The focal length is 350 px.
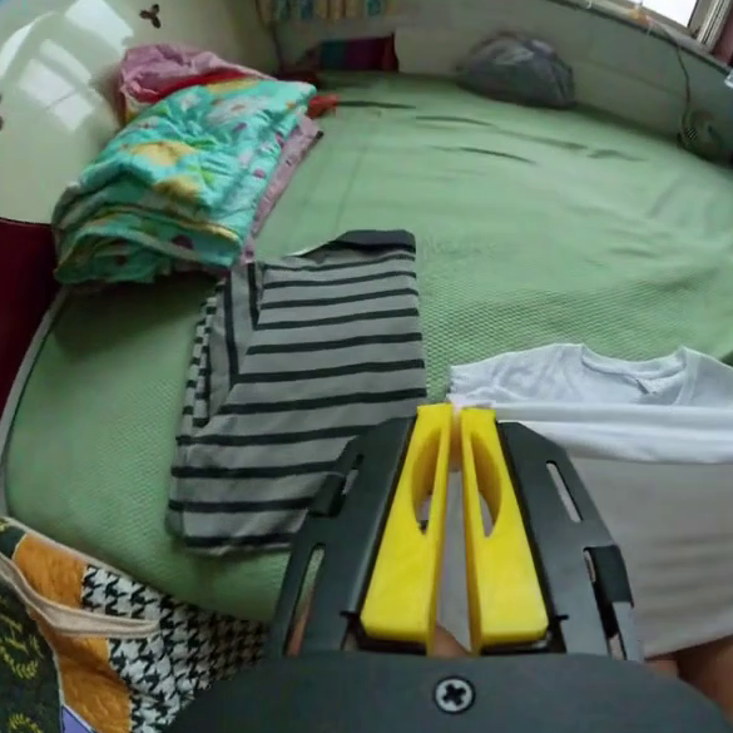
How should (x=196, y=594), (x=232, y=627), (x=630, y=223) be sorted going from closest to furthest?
(x=196, y=594)
(x=232, y=627)
(x=630, y=223)

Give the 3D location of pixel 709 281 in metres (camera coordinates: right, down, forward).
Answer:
(0.719, -0.231, 0.521)

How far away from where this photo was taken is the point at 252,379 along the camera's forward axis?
445 millimetres

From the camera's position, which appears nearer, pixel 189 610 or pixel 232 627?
pixel 189 610

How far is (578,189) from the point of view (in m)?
0.707

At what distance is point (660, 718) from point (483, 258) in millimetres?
607

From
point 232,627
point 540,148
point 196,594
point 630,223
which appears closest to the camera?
point 196,594

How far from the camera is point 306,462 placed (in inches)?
15.71

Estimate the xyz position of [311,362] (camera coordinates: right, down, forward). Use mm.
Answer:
(-70, -6, 456)

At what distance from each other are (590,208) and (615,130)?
0.796 metres

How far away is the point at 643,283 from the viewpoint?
20.35 inches

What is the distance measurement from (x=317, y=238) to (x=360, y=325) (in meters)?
0.258

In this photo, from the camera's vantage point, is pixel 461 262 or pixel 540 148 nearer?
pixel 461 262

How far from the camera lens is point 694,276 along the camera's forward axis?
1.731 feet

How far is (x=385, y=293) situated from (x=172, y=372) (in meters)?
0.330

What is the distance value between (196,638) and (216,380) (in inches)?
13.93

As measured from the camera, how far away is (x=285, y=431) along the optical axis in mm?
419

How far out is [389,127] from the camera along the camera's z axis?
92.1 cm

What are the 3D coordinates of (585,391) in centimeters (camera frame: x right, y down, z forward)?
(29.1, 2.6, 41.1)

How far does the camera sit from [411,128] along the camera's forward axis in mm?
907

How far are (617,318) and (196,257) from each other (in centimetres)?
68.8

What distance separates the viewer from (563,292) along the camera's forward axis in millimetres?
508

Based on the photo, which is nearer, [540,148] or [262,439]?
[262,439]
